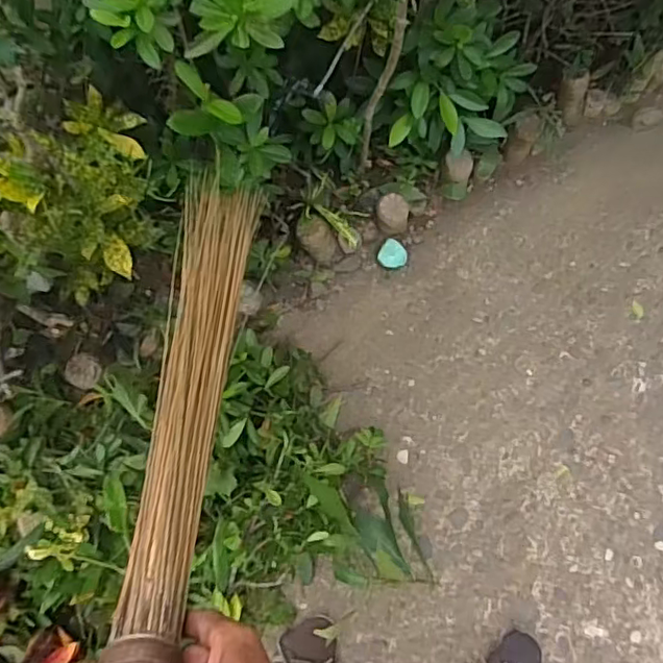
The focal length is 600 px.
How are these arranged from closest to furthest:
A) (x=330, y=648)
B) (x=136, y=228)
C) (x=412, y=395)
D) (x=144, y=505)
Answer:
(x=144, y=505), (x=136, y=228), (x=330, y=648), (x=412, y=395)

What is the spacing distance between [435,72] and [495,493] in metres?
0.904

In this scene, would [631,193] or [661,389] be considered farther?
[631,193]

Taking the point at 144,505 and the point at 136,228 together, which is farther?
the point at 136,228

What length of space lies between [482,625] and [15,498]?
970 mm

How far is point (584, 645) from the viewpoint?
1216mm

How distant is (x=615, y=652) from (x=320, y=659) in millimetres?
603

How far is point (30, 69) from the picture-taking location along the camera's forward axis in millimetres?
1017

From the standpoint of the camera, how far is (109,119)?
1.041 m

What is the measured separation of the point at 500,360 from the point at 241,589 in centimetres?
74.7

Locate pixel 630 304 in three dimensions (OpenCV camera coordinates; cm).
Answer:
(73.1, -6.5, 140.1)

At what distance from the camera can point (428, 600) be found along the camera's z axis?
1.267m

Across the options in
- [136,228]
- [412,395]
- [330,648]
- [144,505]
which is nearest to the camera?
[144,505]

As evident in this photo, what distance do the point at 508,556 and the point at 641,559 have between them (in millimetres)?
285

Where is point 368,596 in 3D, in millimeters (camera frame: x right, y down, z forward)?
(83, 555, 1278)

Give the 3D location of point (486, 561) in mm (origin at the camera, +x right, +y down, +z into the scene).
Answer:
(337, 493, 1286)

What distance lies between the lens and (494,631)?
124.0cm

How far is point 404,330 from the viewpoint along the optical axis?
1.438 meters

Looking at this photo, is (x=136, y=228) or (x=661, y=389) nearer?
(x=136, y=228)

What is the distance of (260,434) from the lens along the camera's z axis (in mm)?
1269

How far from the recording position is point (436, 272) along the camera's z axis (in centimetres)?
147.6

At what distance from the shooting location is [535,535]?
4.218 feet

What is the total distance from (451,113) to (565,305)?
0.549 metres
